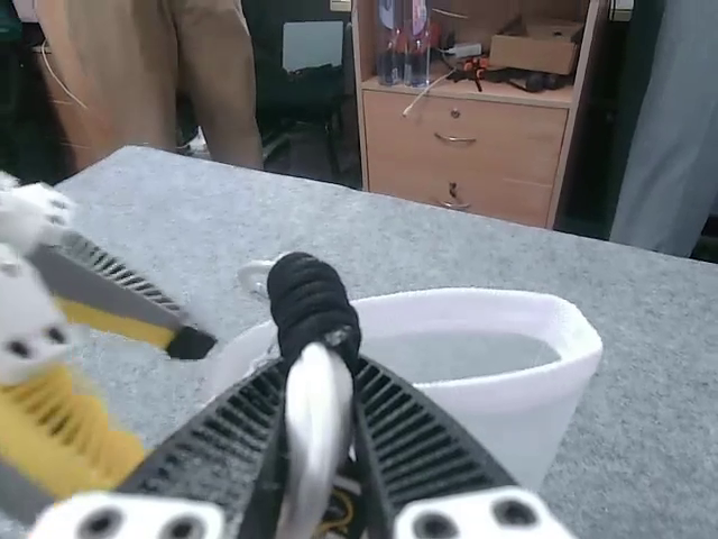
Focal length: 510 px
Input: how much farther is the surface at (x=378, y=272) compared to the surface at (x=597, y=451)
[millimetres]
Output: by 148 millimetres
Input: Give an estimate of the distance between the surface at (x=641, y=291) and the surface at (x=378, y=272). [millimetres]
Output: Around 230 millimetres, point to point.
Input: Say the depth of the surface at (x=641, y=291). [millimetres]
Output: The depth is 445 millimetres.
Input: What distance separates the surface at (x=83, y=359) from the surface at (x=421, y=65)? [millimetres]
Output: It comes to 1178 millimetres.
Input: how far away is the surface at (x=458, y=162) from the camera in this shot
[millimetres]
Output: Around 1396 millimetres.
